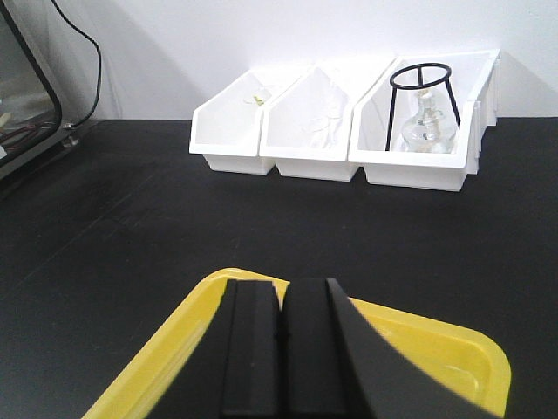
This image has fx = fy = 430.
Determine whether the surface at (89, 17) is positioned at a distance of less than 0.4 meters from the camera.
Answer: Nope
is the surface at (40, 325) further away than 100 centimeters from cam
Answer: Nope
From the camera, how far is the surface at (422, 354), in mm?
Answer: About 390 millimeters from the camera.
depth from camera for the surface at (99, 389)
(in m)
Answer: It's about 0.469 meters away.
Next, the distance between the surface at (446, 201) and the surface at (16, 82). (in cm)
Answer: Close to 101.7 centimeters.
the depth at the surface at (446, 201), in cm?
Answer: 56.4 centimeters.
